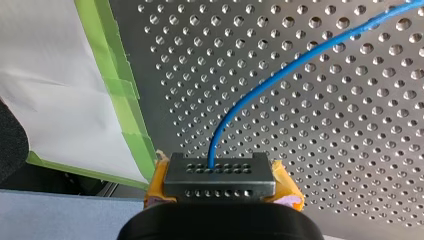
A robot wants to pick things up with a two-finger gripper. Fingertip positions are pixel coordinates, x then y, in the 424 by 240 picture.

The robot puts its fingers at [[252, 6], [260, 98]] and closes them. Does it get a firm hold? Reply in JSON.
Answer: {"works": true}

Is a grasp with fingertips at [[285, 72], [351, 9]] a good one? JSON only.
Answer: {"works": false, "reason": "finger_hits_object"}

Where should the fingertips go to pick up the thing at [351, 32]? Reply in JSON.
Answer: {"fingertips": [[311, 73], [321, 10]]}

